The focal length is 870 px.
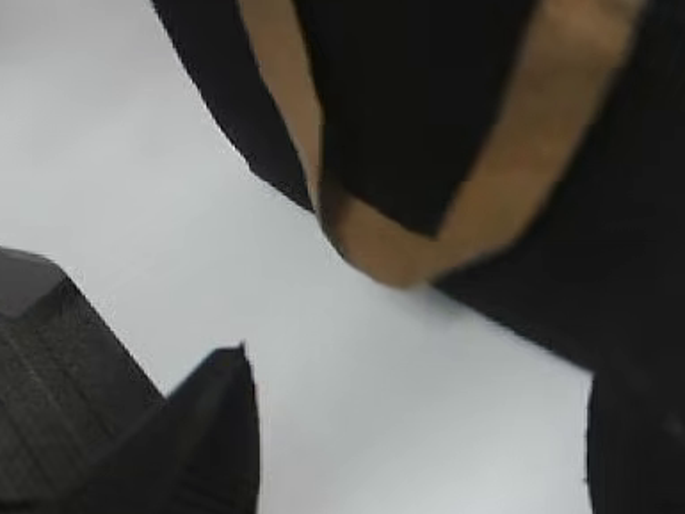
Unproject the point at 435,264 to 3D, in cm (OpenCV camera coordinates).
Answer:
(3.4, 0.3, 31.7)

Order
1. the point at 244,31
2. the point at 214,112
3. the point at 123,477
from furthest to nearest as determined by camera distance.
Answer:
the point at 214,112
the point at 244,31
the point at 123,477

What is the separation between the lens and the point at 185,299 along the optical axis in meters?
0.43

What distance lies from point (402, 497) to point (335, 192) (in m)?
0.14

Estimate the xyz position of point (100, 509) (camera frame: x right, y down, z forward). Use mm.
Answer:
(-21, 23, 82)

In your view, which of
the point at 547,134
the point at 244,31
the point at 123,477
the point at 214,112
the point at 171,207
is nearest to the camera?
the point at 123,477

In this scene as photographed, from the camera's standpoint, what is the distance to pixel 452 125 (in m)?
0.26

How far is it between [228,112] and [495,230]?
12.9cm

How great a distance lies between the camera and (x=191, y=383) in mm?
107

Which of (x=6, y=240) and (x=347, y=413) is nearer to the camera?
(x=347, y=413)

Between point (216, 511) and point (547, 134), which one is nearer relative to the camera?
point (216, 511)

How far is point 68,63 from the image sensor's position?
0.52m

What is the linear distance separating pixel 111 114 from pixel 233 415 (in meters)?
0.41

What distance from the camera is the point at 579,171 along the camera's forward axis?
0.26 metres

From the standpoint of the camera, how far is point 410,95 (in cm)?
26.5

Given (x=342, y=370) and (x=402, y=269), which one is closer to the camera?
(x=402, y=269)

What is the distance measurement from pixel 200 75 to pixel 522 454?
200 mm

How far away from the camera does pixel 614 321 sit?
12.36 inches

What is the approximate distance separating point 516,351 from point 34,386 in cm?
109.3

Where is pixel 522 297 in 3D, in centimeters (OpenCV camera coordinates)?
(6.8, 1.6, 32.8)

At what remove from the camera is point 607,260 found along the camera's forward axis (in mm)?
288

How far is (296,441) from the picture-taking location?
39.2cm

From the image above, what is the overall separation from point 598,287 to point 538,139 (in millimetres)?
77
